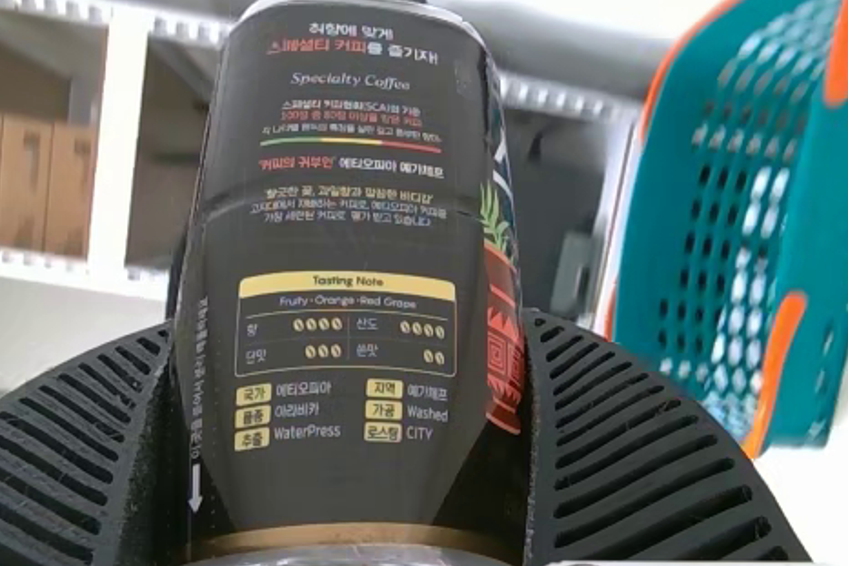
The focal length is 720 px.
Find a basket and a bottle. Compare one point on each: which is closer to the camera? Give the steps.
Basket: at (774, 113), depth ≈ 65.1 cm
Bottle: at (350, 495), depth ≈ 8.8 cm
Depths: 8.8 < 65.1
Closer to the camera: bottle
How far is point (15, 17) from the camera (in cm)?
126.1
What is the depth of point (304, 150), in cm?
10.5
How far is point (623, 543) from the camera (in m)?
0.075
